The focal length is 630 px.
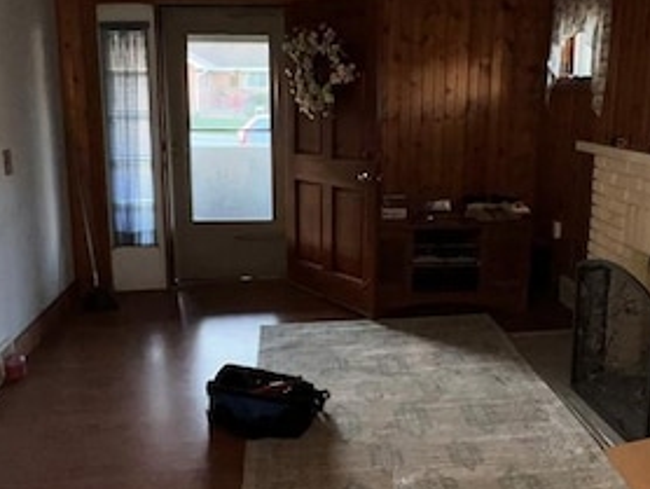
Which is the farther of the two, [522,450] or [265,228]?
[265,228]

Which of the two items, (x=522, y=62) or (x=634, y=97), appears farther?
(x=522, y=62)

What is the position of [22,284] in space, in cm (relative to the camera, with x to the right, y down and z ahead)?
(-172, 21, 366)

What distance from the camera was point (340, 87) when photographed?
408 centimetres

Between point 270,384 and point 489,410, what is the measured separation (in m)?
1.04

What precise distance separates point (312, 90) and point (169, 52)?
4.19ft

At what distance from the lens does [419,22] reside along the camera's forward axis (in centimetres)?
411

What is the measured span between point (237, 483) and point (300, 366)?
1.00 metres

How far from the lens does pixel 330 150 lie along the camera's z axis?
4.24m

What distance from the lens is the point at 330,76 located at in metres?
4.06

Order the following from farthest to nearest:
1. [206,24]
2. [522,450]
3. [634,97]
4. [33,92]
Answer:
[206,24] → [33,92] → [634,97] → [522,450]

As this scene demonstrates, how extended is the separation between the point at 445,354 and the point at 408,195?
1240 mm

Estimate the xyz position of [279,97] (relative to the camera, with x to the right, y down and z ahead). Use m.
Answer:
(-0.35, -1.17, 4.84)

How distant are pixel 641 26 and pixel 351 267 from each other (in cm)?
225

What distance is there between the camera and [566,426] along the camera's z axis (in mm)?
2830

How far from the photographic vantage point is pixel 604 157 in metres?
3.23

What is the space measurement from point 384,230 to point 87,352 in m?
1.95

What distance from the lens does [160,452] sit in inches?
108

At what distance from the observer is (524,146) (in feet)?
14.3

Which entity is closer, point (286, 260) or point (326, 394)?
point (326, 394)

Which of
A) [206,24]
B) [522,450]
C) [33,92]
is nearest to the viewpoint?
[522,450]

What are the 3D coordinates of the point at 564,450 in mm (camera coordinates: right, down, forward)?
(1011, 853, 2658)

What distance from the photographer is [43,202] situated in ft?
13.1
